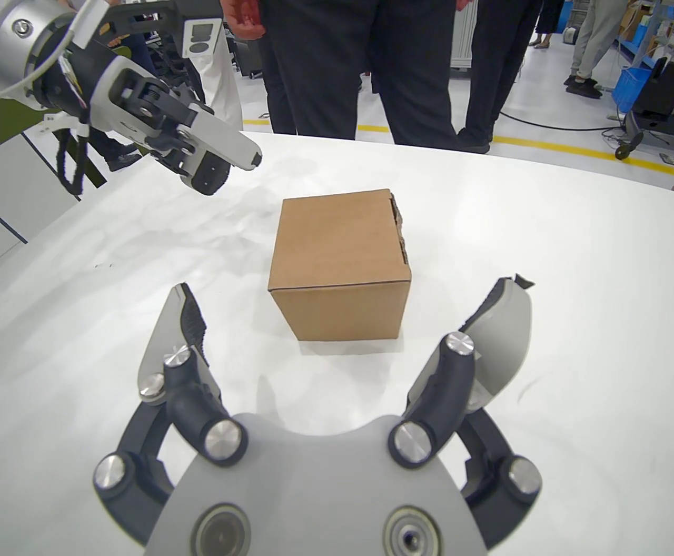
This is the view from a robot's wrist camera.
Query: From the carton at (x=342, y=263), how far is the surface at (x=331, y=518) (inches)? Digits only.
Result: 4.5
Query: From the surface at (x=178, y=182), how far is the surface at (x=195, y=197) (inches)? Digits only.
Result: 2.6
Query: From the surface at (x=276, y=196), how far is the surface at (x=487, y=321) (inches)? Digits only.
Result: 12.4
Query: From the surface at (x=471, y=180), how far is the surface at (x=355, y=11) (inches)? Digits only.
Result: 16.0
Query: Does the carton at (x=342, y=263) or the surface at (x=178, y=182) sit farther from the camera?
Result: surface at (x=178, y=182)
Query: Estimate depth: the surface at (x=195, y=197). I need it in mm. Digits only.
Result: 370
